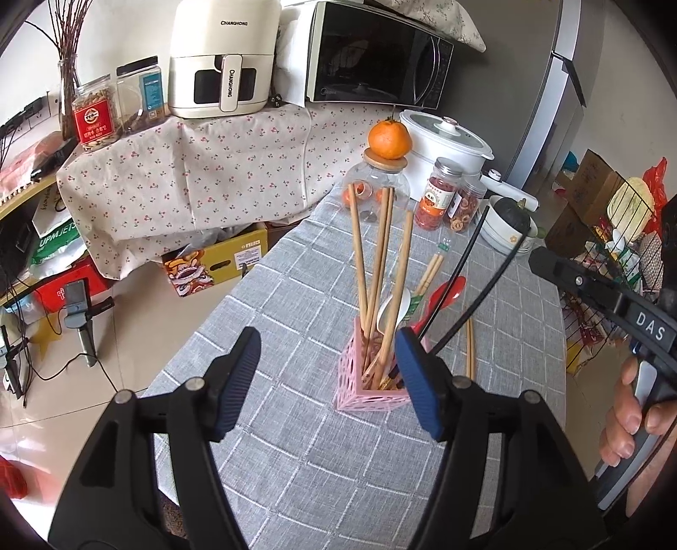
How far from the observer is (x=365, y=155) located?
43.4 cm

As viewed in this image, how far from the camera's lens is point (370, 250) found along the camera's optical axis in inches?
17.62

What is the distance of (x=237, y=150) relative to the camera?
0.509 metres

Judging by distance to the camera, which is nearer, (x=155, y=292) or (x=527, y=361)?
(x=527, y=361)

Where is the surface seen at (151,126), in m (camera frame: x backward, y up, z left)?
(-0.374, 0.278, 0.349)

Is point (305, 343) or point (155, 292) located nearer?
point (305, 343)

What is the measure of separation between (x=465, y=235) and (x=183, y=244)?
650 millimetres

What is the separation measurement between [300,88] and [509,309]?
0.622 metres

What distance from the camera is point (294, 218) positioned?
676 millimetres

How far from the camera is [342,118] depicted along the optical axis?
0.576 meters

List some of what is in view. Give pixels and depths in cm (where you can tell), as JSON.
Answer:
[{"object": "red spoon", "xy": [438, 295], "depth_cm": 23.1}, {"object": "pink lattice-walled holder", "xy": [372, 389]}, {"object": "white spoon", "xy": [404, 302], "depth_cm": 22.3}, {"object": "grey checked tablecloth", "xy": [296, 466], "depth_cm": 21.6}]

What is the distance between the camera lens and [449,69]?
2.166 feet

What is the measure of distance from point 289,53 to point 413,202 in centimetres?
44.8

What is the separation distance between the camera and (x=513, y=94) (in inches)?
20.75

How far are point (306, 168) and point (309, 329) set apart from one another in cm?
45.4

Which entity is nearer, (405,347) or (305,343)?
(405,347)

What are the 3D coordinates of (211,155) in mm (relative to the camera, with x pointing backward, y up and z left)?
(-487, 239, 248)

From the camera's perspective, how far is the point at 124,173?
38.0 centimetres
